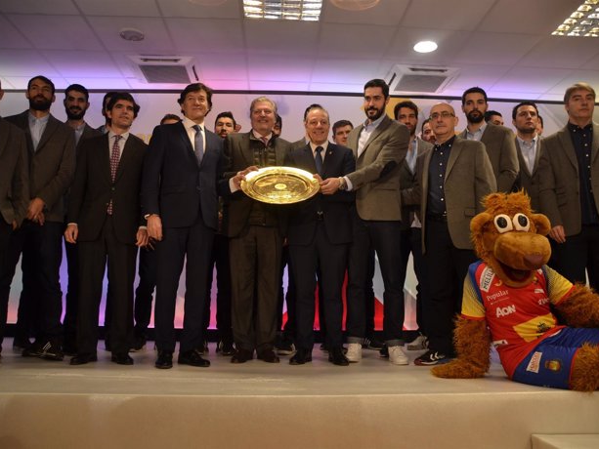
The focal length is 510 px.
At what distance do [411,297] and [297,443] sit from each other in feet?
11.5

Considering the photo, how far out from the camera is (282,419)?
1.99m

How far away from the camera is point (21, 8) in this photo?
477 cm

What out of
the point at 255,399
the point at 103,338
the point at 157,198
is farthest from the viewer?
the point at 103,338

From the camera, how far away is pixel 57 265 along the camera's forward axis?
332 cm

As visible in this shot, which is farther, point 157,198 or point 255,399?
point 157,198

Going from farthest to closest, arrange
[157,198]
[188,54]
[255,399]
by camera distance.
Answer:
[188,54] → [157,198] → [255,399]

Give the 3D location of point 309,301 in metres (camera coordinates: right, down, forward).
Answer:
(0.06, 0.48, 3.18)

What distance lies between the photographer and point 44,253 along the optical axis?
10.8 feet

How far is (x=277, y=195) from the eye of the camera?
2914 mm

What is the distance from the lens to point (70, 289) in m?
3.61

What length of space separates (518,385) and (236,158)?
6.66ft

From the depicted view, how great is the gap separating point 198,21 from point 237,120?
4.42 feet

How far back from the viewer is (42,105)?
11.8ft

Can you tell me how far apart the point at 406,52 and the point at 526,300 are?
384 centimetres

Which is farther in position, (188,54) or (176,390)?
(188,54)

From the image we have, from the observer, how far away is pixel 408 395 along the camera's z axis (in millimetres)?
2051

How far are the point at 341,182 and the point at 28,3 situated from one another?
3622 millimetres

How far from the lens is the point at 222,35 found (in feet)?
17.0

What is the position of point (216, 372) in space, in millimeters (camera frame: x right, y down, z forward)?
(-432, 771, 2670)

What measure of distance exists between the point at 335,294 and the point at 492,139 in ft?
5.47

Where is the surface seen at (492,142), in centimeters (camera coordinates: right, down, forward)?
(140, -60, 370)

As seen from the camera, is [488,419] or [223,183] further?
[223,183]
